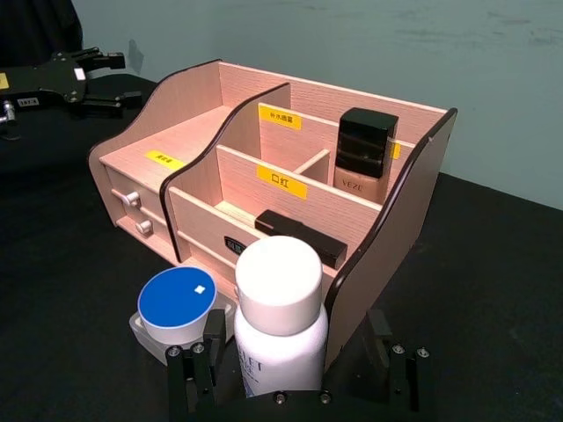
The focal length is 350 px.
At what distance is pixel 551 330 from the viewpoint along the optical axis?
0.890 feet

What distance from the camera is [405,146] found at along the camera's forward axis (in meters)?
0.259

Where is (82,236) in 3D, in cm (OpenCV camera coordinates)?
(-21.1, 2.8, 36.9)

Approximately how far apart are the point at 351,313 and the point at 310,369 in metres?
0.084

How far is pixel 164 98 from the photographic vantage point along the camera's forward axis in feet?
1.222

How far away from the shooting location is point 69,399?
239 mm

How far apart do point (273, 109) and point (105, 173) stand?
18.1cm

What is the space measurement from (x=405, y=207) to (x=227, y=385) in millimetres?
182

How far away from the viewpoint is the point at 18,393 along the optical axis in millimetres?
242

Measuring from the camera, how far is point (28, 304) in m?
0.301

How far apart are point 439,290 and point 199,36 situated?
0.596 metres

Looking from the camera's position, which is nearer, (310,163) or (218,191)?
(310,163)

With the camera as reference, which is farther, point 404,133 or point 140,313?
point 404,133

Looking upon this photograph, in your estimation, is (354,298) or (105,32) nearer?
(354,298)

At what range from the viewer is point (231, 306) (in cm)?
26.1

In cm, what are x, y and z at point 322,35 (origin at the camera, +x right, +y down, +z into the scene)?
(6.1, -24.9, 48.7)

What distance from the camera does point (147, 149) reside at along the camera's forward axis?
1.154 feet

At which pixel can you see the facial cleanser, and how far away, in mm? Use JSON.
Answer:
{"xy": [278, 281], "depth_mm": 137}
